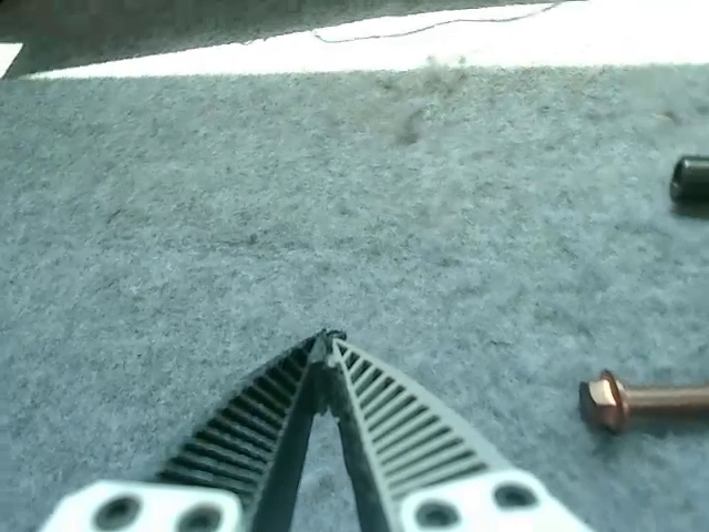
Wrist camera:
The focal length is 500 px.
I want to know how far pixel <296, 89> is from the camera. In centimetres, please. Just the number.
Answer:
30.2
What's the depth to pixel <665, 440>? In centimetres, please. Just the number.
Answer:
15.9
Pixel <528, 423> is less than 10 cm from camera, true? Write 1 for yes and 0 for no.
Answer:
0
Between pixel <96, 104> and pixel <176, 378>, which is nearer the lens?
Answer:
pixel <176, 378>
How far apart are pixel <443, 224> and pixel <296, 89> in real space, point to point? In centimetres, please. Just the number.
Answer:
14.0
